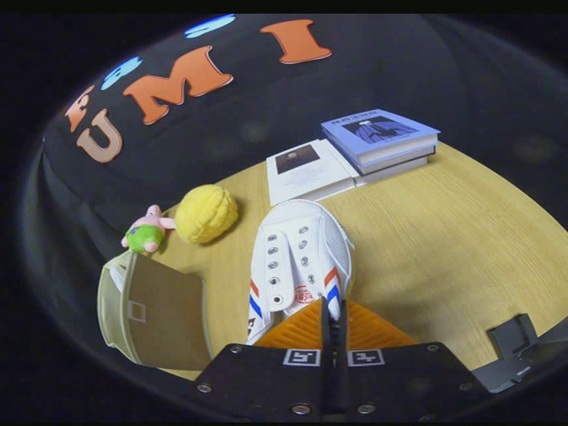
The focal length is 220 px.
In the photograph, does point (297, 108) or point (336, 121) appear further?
point (297, 108)

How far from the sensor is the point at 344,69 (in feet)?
1.773

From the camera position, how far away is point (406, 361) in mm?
51

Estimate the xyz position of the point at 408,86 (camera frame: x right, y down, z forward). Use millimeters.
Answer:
(399, -538, 564)

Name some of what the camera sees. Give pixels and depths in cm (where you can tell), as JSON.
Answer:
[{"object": "storage box", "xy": [152, 312]}, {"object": "white shoe", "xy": [300, 258], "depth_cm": 15.4}, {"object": "yellow ball", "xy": [206, 213], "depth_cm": 42.1}, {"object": "small plush toy", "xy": [146, 233], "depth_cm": 52.9}, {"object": "wooden table", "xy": [470, 246], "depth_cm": 20.8}]

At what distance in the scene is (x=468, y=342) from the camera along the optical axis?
5.05 inches

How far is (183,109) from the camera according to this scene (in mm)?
595

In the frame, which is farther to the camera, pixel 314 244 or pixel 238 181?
pixel 238 181

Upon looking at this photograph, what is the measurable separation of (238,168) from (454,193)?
69.1 cm

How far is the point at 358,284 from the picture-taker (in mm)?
249

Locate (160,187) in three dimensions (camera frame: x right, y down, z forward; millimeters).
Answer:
(-519, -126, 799)

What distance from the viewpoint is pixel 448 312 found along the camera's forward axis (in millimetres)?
167

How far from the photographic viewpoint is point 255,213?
46.8cm

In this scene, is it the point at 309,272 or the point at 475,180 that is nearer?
the point at 309,272

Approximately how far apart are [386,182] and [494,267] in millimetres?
253

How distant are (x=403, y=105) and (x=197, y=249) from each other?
2.742 ft

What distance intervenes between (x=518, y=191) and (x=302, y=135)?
658 mm

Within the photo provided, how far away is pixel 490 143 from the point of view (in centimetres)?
57.8
